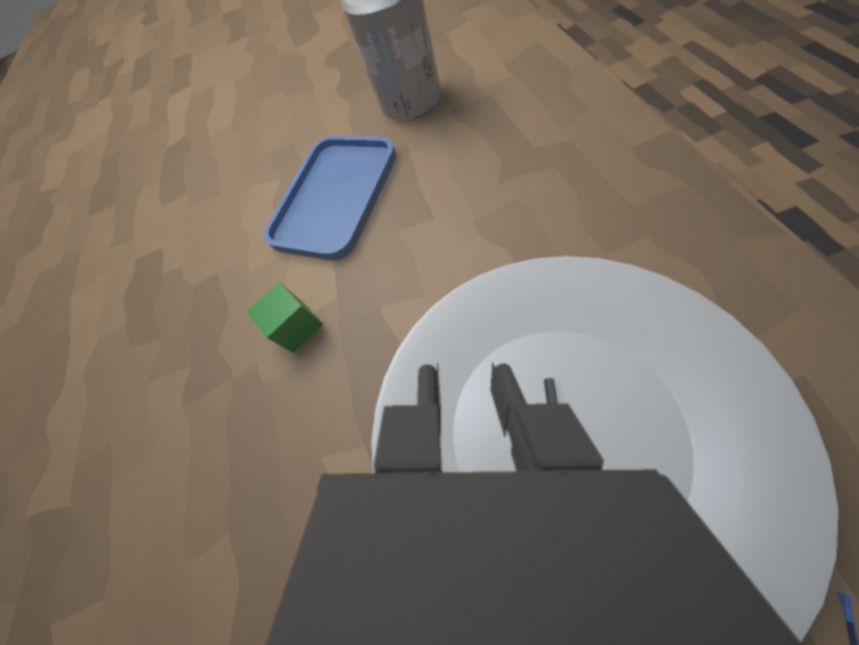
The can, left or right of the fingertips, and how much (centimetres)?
4.4 cm to the left
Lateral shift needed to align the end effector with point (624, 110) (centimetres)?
17.1 cm to the right
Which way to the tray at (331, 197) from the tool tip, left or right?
left
